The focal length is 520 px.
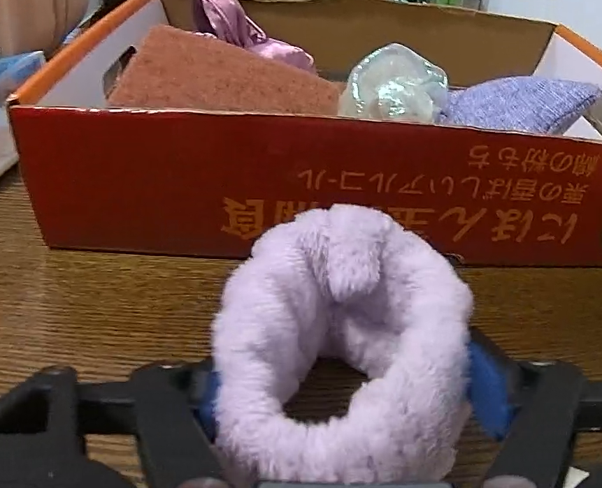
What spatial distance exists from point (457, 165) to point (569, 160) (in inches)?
1.90

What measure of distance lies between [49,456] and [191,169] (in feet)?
0.46

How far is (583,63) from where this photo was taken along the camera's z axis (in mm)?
325

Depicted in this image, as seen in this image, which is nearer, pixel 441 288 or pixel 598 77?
pixel 441 288

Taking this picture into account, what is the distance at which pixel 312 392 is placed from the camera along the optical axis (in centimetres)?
17.2

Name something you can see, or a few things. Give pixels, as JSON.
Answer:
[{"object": "red box", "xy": [362, 193]}]

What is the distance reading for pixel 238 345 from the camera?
120 mm

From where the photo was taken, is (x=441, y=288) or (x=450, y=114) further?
(x=450, y=114)

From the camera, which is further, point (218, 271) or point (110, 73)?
point (110, 73)

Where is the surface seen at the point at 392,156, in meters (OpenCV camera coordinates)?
(0.034, -0.032, 0.189)

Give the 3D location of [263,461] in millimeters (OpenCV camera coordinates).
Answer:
(-8, 44, 99)

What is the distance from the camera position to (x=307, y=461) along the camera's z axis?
0.10 meters

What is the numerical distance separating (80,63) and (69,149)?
0.07m

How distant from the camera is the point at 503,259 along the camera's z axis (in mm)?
225

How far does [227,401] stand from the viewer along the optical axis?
0.11 m

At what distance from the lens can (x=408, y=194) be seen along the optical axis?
7.89 inches

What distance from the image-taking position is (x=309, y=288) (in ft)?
0.46

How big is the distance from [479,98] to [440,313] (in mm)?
170
